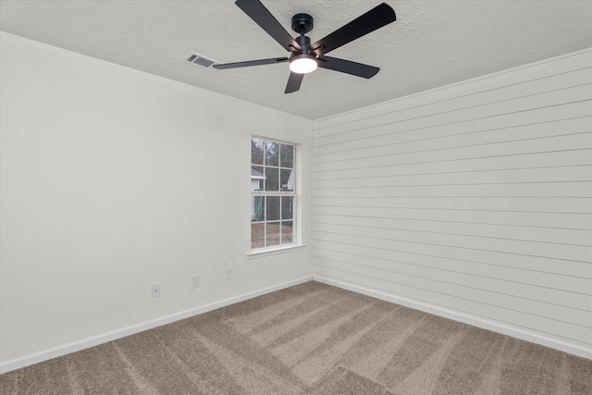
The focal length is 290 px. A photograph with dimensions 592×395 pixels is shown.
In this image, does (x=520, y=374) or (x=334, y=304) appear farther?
(x=334, y=304)

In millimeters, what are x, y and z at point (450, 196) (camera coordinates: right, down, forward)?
(1690, -10, 3145)

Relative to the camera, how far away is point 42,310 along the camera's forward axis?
7.60 feet

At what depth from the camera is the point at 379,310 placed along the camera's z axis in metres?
3.35

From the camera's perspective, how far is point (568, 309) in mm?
2477

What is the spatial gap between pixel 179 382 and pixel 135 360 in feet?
1.76

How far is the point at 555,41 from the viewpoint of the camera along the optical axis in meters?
2.26

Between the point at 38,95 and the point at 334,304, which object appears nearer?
the point at 38,95

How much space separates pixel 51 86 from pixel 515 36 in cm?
369

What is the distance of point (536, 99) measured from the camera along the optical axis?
8.63 ft

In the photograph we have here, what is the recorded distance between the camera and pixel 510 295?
2762 millimetres

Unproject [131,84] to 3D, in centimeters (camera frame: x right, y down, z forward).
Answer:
(-157, -108, 276)

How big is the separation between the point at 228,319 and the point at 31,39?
9.82 feet

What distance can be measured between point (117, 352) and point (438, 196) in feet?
11.4

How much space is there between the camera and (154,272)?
9.53 feet

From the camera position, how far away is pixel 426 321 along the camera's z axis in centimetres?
308

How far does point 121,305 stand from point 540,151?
4.10m

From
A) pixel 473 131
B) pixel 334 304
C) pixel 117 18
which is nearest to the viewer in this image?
pixel 117 18

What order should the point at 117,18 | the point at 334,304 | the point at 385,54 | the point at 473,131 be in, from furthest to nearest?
the point at 334,304 > the point at 473,131 > the point at 385,54 > the point at 117,18

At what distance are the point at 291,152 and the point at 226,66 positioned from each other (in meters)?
2.48

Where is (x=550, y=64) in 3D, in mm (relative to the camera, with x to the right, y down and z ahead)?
(2259, -1181, 2555)

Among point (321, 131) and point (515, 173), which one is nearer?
point (515, 173)

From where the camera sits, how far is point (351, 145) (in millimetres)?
4078
